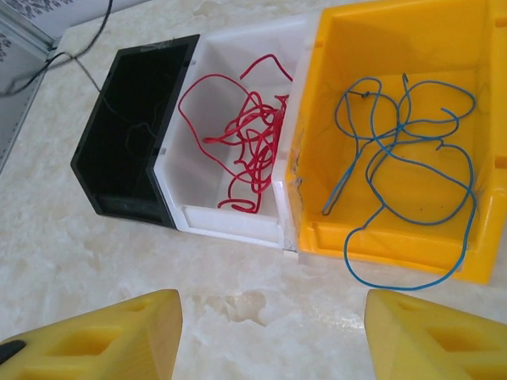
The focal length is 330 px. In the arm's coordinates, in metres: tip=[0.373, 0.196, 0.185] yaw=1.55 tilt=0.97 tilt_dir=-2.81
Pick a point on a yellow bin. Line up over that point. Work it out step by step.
Yellow bin: pixel (492, 100)
Spot straight below the gripper: (382, 322)
Offset right in the picture ≈ 0.087 m
Offset up in the picture ≈ 0.107 m
Picture right, in the arm's axes = (cos(yaw), sin(yaw)) = (cos(1.55), sin(1.55)) = (0.021, 1.000)
Picture up, in the arm's axes = (-sin(yaw), cos(yaw)) = (-1.000, 0.021)
Move = offset right * picture right + offset up * picture up = 0.087 * (0.021, 1.000) + 0.107 * (-1.000, 0.021) = (-0.105, 0.089) m
Goal = tip + move = (0.373, 0.196) + (-0.105, 0.089) = (0.268, 0.285) m
Length of the move = sqrt((-0.105)^2 + 0.089^2) = 0.138 m
Lined up already (within 0.02 m)? 0.138 >= 0.02, so no
